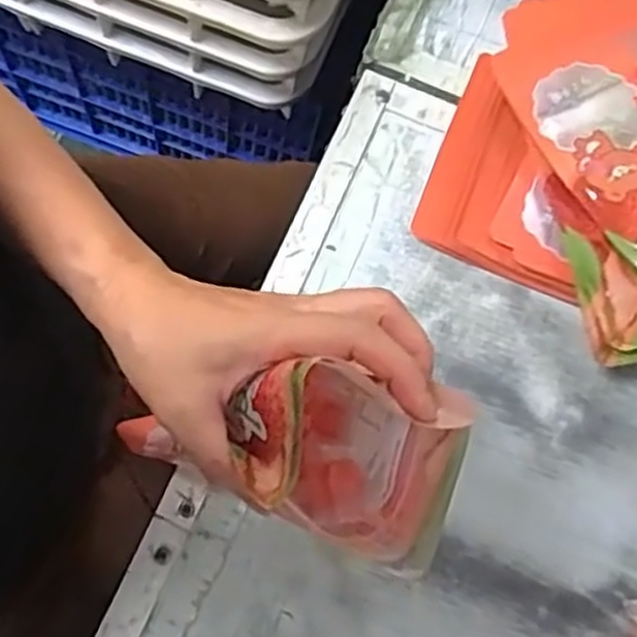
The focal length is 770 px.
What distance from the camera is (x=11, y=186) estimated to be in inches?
14.70

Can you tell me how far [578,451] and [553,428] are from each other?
0.020 metres

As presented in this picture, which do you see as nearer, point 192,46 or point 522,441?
point 522,441

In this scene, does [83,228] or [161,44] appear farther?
[161,44]

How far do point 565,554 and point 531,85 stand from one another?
1.021 feet

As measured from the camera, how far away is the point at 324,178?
568mm

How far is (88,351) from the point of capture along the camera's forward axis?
0.536m

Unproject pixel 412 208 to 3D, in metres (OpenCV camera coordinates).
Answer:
(0.067, -0.081, 0.567)

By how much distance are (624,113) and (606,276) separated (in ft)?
0.390

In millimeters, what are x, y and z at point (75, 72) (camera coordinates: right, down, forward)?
(-326, -330, 987)

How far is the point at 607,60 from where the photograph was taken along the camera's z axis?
0.553m

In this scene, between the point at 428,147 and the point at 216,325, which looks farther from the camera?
the point at 428,147

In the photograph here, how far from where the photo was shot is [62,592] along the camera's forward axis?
55.0 cm

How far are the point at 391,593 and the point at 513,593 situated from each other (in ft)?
0.250

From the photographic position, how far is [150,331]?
351mm

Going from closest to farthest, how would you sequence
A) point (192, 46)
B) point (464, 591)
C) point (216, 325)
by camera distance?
1. point (216, 325)
2. point (464, 591)
3. point (192, 46)

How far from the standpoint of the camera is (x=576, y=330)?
0.561 metres

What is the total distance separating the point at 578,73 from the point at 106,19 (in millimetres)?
440

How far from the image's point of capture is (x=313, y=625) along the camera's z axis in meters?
0.492

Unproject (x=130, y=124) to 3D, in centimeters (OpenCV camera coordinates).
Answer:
(-26.9, -27.8, 106.5)

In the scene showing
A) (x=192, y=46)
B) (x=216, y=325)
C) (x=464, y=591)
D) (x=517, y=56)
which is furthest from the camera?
(x=192, y=46)

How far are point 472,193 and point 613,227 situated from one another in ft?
0.309

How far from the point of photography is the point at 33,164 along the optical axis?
1.240 feet
